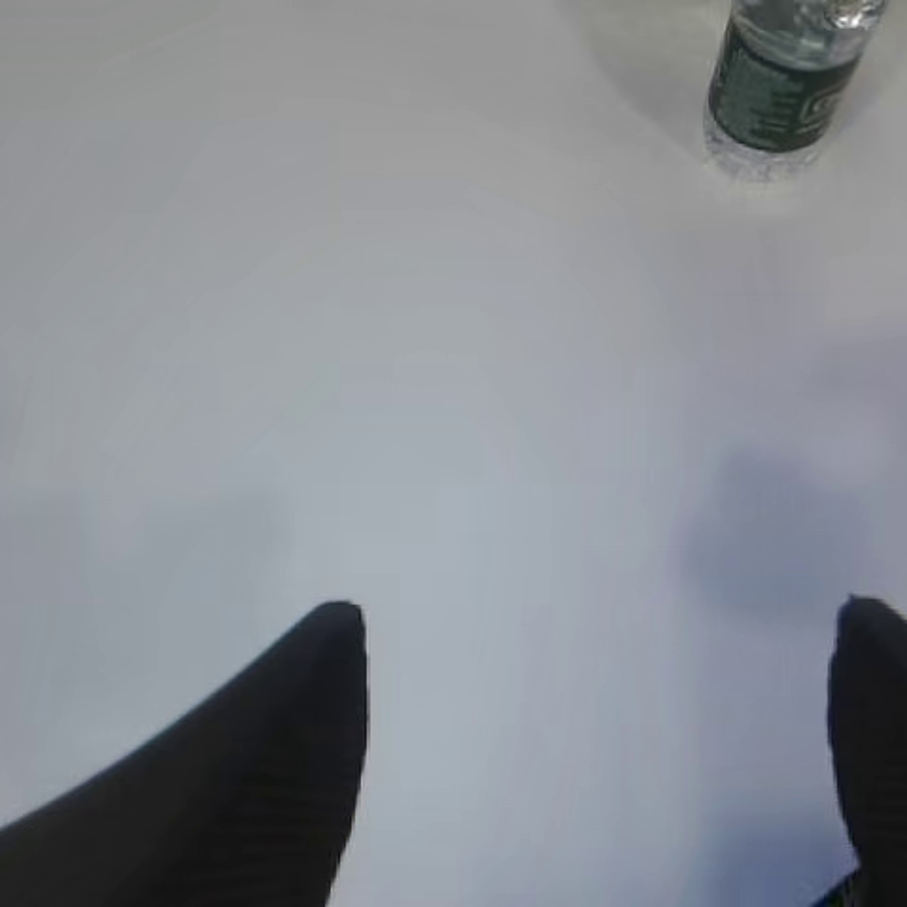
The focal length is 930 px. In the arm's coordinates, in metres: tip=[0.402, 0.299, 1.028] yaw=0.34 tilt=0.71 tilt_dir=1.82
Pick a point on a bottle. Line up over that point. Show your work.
Bottle: pixel (790, 51)
Where the gripper would land: (539, 726)
Offset right in the image ≈ 0.091 m
Offset up in the image ≈ 0.254 m
Image right, in the arm's axes = (cos(yaw), sin(yaw)) = (cos(0.34), sin(0.34)) = (0.943, 0.333)
Image up, in the arm's axes = (-sin(yaw), cos(yaw)) = (-0.333, 0.943)
Move = offset right × image right + offset up × image up = 0.091 × (0.943, 0.333) + 0.254 × (-0.333, 0.943) = (0.001, 0.270) m
Goal = tip + move = (0.402, 0.299) + (0.001, 0.270) = (0.403, 0.569) m
Distance to move = √(0.001² + 0.270²) = 0.270 m
Lined up to begin with (within 0.02 m)? 0.270 ≥ 0.02, so no
